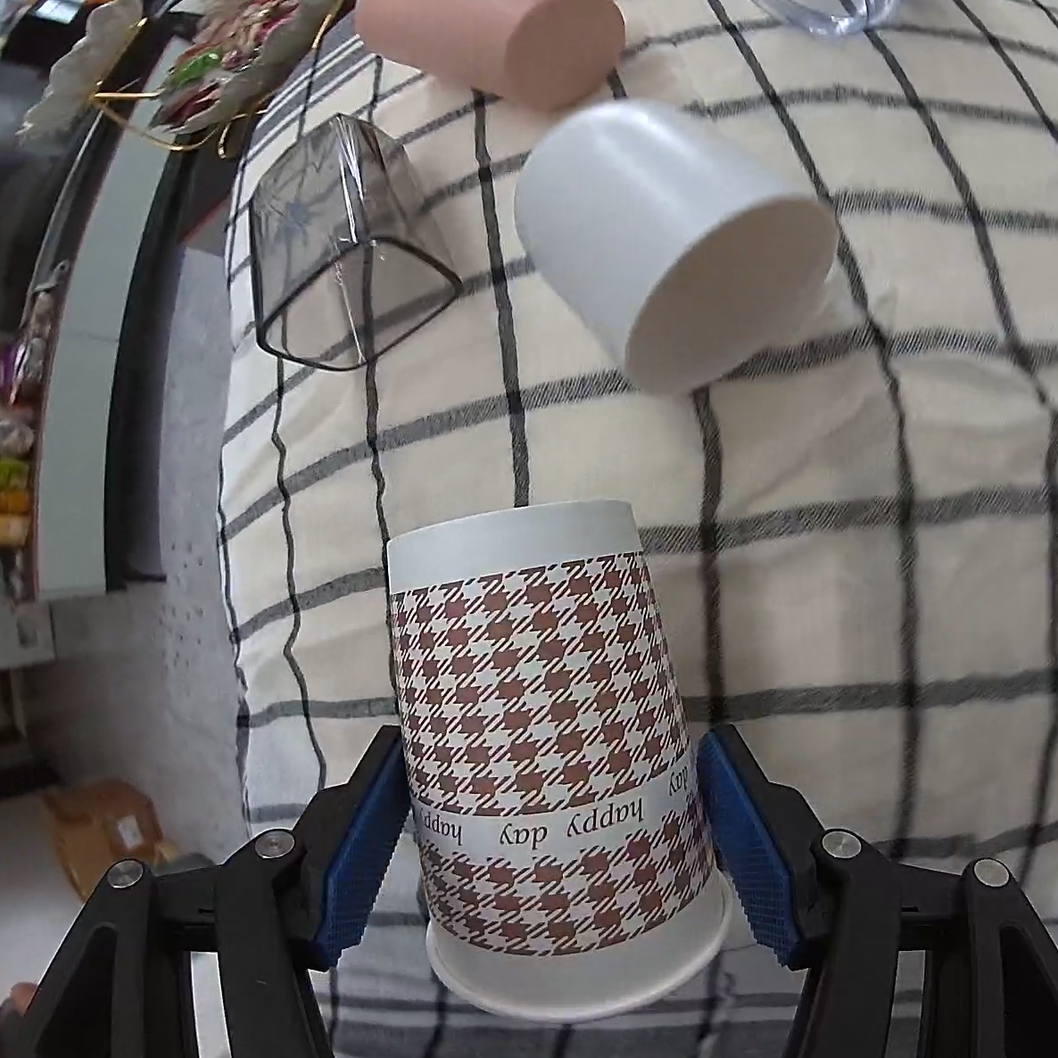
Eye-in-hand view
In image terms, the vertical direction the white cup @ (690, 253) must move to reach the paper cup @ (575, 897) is down.
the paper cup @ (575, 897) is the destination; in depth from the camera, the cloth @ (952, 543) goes closer
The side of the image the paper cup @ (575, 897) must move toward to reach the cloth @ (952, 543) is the right.
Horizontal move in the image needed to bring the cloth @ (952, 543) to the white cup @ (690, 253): left.
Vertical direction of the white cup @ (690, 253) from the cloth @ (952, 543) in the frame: up
